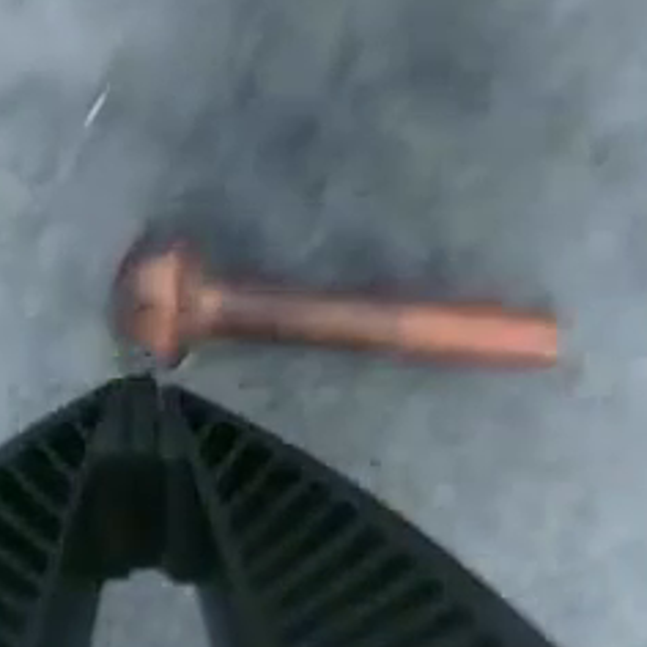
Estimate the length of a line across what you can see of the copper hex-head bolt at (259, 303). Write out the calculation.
Actual size ≈ 6.4 cm
Edge pixels: (113, 302), (497, 305)
Size in the image = √((497 - 113)² + (305 - 302)²) = 384 px
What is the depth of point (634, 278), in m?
0.217
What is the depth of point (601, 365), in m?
0.216
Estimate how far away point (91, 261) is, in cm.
19.6
